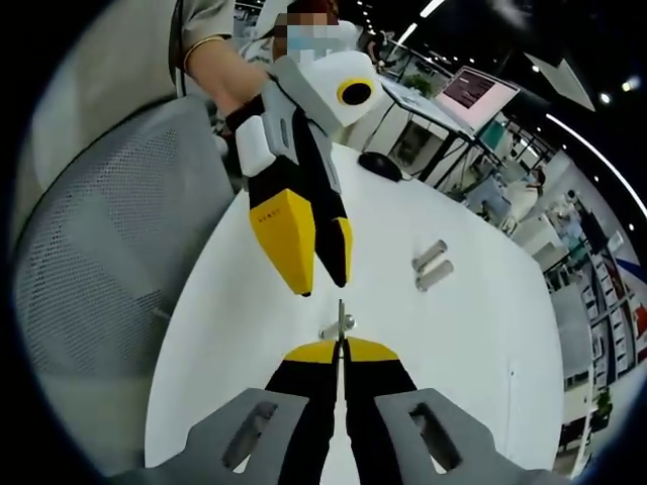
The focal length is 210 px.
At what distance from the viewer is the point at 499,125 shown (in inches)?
44.71

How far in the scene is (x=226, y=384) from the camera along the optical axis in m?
0.154

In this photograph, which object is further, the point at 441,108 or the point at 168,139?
the point at 441,108

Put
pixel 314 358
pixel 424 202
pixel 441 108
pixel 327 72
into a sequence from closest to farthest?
pixel 314 358, pixel 327 72, pixel 424 202, pixel 441 108

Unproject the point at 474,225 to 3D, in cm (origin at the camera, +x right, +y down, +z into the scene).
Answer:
(40.3, -5.9, 52.4)

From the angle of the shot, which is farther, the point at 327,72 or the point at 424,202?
the point at 424,202

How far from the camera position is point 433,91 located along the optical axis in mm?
2176

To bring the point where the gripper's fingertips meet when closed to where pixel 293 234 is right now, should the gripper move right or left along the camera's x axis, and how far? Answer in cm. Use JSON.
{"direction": "left", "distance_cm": 2.2}

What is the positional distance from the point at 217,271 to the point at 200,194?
0.103 meters

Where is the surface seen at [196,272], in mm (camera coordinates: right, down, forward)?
(-155, 30, 204)

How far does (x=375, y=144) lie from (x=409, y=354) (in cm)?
203.4

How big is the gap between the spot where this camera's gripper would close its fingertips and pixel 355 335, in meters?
0.116

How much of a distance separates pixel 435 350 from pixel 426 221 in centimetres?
26.5

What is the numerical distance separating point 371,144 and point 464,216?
166.1 centimetres

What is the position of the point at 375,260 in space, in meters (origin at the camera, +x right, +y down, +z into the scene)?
(0.060, 0.021, 0.310)

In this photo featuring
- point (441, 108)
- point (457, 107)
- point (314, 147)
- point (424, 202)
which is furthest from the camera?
point (441, 108)

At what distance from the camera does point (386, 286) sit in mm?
290

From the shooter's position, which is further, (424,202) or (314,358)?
(424,202)

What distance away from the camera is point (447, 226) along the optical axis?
450 mm

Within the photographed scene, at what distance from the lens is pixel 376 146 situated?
1.907 metres

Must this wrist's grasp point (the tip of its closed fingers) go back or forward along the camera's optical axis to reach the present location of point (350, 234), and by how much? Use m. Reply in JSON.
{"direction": "forward", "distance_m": 0.027}

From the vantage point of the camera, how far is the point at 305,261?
9.8 cm

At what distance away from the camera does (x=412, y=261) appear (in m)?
0.338

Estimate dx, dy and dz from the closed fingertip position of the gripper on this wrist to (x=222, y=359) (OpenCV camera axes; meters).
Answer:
(-0.113, 0.048, 0.041)

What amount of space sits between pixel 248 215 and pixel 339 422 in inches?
10.91

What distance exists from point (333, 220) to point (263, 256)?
139 millimetres

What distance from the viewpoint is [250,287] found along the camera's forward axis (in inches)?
8.71
